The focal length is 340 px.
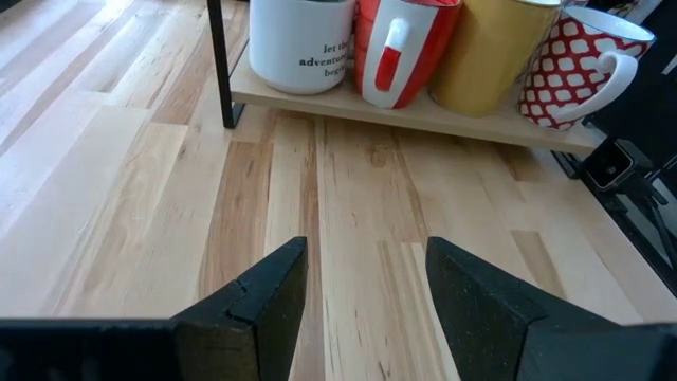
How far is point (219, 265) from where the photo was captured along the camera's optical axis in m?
0.252

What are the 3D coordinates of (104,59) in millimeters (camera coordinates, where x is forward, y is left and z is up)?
(410, 286, 162)

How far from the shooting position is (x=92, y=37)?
0.442 m

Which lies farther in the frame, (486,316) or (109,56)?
(109,56)

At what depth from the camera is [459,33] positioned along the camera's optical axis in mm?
316

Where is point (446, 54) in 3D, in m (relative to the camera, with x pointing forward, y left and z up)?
(0.339, -0.106, 0.138)

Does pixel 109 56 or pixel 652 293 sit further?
pixel 109 56

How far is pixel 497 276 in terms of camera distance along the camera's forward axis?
0.077 m

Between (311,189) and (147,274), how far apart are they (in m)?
0.148

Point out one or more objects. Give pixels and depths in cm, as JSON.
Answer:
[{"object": "low wooden shelf", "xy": [423, 114], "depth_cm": 36.1}]

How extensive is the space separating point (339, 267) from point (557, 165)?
0.318 meters

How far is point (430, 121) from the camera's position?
14.01 inches

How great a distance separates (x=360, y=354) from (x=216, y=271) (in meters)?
0.116

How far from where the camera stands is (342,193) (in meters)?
0.324

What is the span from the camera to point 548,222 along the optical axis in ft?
1.125

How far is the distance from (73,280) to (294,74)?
0.237 meters

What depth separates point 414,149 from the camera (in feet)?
1.276

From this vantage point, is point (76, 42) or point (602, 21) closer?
point (602, 21)
